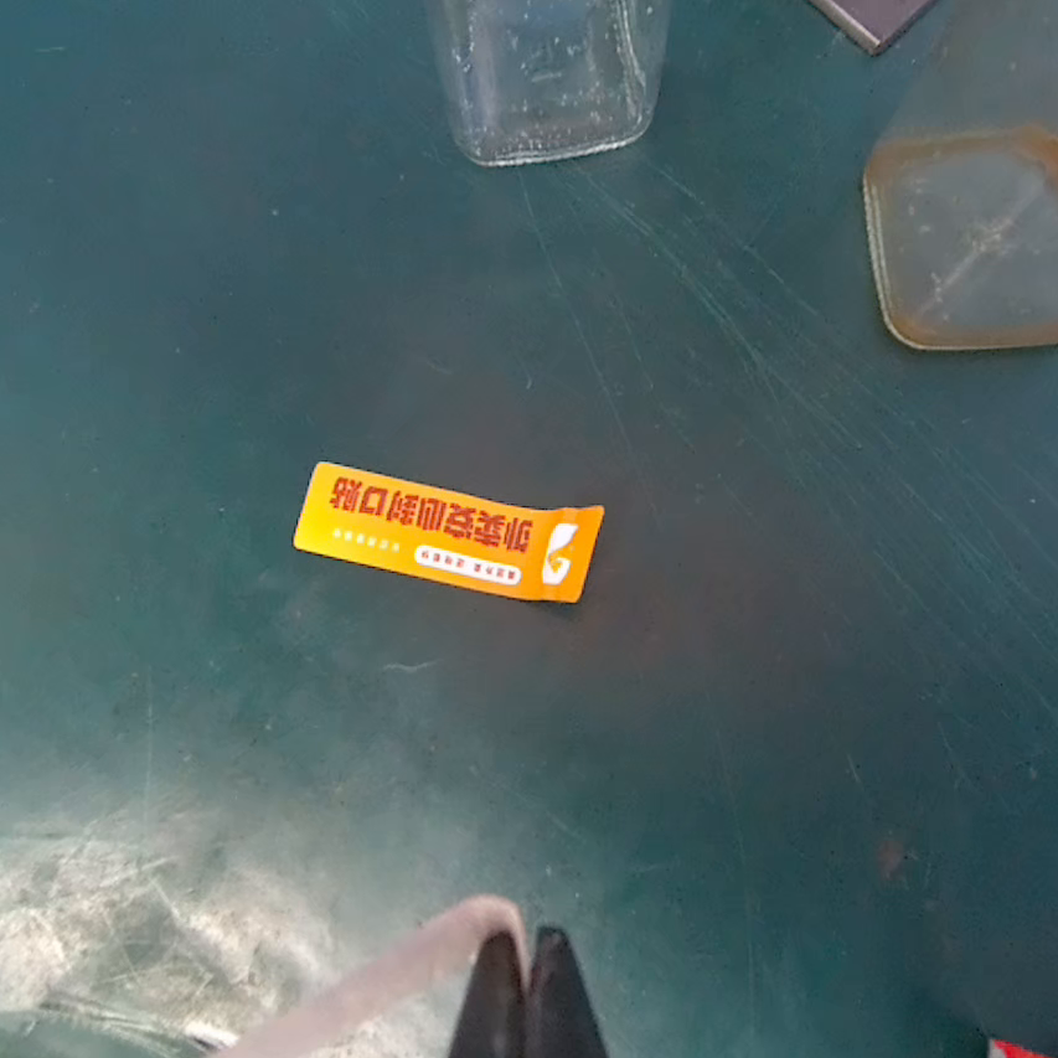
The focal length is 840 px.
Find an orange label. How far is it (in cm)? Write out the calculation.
Position in the image: (460, 540)
Edges: (302, 510), (590, 558)
Size in pixels = √((590 - 302)² + (558 - 510)²) = 292 px
Real size ≈ 7.2 cm
Depth = focal length · real size / size in pixels = 840 · 7.2 / 292 = 20.7 cm
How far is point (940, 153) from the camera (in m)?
0.18
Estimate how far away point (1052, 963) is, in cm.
17.9
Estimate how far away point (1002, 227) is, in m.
0.17
